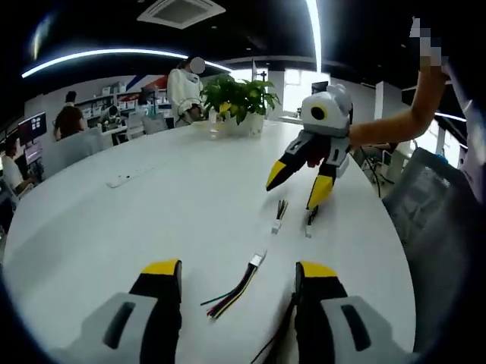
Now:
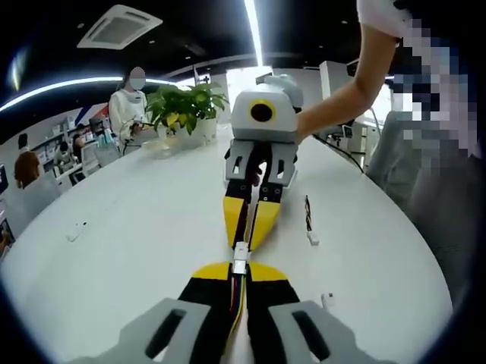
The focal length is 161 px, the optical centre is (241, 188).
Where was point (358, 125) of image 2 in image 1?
[399, 155]
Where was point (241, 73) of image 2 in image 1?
[298, 75]
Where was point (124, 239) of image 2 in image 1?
[162, 194]
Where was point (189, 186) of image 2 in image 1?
[227, 168]
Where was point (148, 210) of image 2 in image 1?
[188, 178]
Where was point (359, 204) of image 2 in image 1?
[362, 220]
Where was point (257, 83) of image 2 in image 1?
[315, 88]
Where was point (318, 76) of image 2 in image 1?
[373, 95]
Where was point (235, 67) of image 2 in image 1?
[293, 67]
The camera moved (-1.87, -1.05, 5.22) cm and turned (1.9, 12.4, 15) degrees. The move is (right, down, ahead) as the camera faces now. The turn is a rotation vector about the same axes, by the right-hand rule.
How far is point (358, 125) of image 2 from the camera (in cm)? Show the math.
In image 1: (399, 155)
Lens distortion: too large to triangulate
Estimated depth ≈ 260.9 cm
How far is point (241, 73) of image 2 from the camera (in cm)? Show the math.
In image 1: (298, 75)
Lens distortion: too large to triangulate
Estimated depth ≈ 431.4 cm
